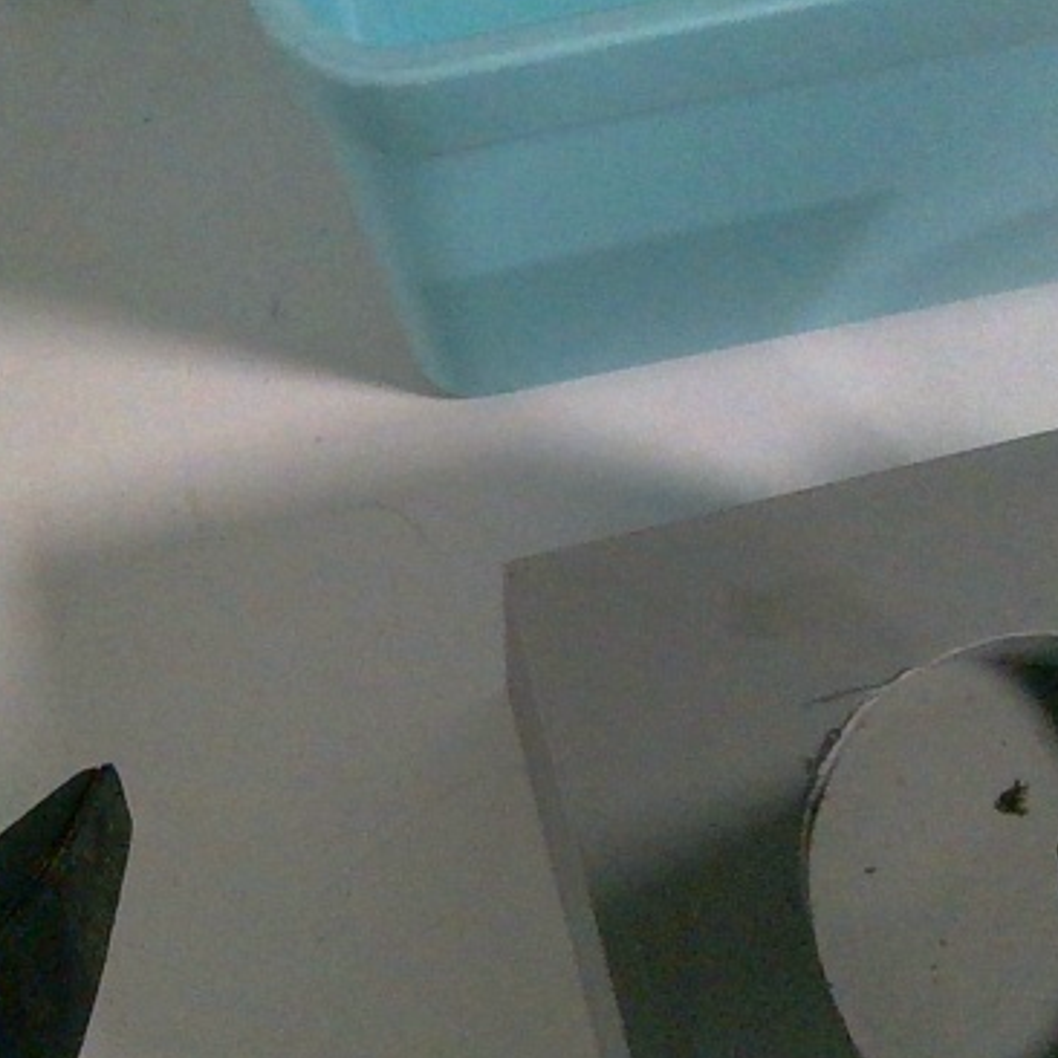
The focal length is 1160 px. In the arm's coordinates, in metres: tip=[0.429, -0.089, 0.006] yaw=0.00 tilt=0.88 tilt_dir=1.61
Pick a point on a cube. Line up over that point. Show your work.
Cube: at (700, 695)
Spot straight below the gripper: (562, 793)
Gap right in the picture ≈ 0.013 m
Gap up in the picture ≈ 0.009 m
Picture right, in the arm's axes = (cos(yaw), sin(yaw)) = (cos(0.00), sin(0.00)) = (1.000, 0.000)
Picture up, in the arm's axes = (-sin(yaw), cos(yaw)) = (0.000, 1.000)
Move = gap right × picture right + gap up × picture up = 0.013 × (1.000, 0.000) + 0.009 × (0.000, 1.000) = (0.013, 0.009) m
New position = tip + move = (0.429, -0.089) + (0.013, 0.009) = (0.442, -0.080) m
Distance to move = √(0.013² + 0.009²) = 0.016 m
Already lined up (within 0.02 m)? 0.016 < 0.02, so yes
